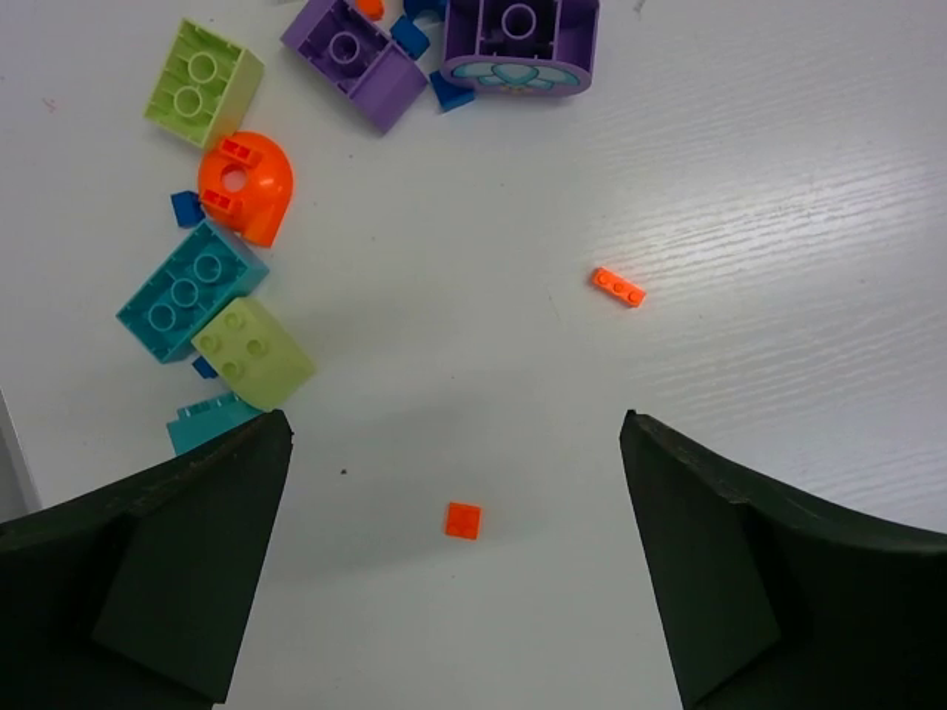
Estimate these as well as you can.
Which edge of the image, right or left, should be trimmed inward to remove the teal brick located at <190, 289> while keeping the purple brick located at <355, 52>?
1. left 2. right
1. left

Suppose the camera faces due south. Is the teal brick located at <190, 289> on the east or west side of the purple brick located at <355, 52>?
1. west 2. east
2. east

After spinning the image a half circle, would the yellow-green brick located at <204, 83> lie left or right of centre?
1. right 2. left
1. right

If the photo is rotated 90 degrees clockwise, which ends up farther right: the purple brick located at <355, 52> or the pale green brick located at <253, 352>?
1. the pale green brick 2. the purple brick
2. the purple brick

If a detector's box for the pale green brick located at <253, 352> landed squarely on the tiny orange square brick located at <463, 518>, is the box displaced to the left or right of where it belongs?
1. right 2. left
1. right

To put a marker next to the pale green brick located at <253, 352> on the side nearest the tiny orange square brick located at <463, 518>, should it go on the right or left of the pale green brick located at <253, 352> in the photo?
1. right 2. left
1. right

